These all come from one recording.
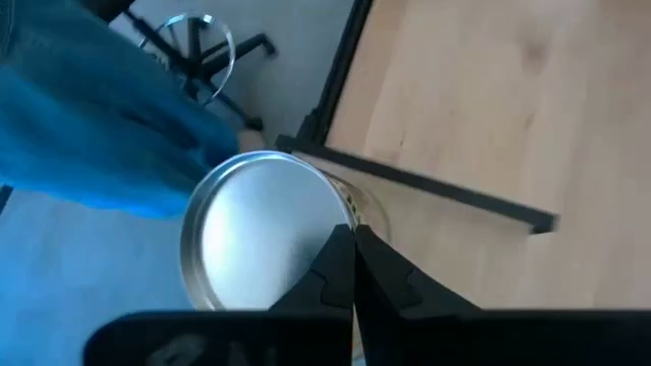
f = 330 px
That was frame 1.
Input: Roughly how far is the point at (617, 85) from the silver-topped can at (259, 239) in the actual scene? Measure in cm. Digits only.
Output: 46.6
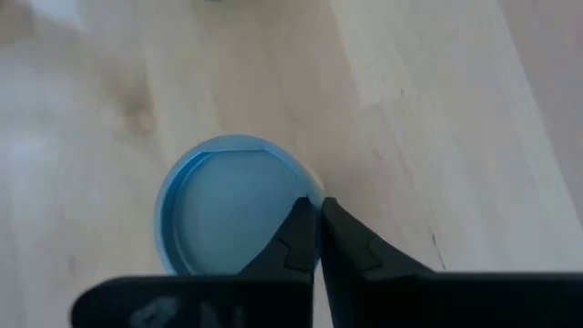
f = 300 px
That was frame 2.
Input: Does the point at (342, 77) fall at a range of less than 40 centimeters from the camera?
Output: Yes.
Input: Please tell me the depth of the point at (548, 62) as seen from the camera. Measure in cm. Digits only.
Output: 16.7
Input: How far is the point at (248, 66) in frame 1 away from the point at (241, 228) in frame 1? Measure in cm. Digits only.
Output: 149.1
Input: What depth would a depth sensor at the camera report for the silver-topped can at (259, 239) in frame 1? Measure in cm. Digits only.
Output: 12.5
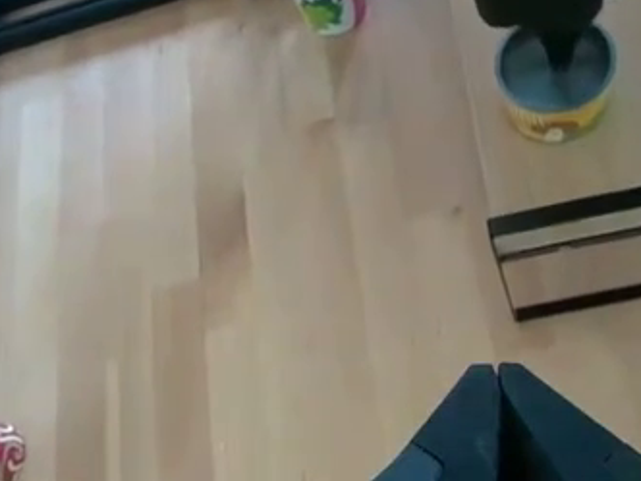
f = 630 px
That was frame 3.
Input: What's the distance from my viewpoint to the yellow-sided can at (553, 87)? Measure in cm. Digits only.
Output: 32.5
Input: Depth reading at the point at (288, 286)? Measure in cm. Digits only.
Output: 53.9
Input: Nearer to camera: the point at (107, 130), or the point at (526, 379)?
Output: point at (526, 379)
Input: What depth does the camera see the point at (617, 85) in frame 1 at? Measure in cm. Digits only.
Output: 38.1
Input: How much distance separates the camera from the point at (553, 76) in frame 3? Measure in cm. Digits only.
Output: 32.7
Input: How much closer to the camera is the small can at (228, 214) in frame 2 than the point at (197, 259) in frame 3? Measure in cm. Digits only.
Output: 45.9
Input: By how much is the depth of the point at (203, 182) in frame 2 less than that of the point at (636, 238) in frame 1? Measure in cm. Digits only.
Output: 22.4
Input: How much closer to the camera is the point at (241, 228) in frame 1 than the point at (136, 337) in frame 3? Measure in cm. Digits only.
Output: 44.6
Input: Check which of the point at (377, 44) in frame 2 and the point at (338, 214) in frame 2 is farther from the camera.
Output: point at (377, 44) in frame 2
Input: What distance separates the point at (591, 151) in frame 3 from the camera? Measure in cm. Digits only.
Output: 33.3
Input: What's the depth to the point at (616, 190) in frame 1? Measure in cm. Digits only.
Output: 36.0
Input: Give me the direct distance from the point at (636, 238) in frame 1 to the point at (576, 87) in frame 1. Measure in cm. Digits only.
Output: 18.0
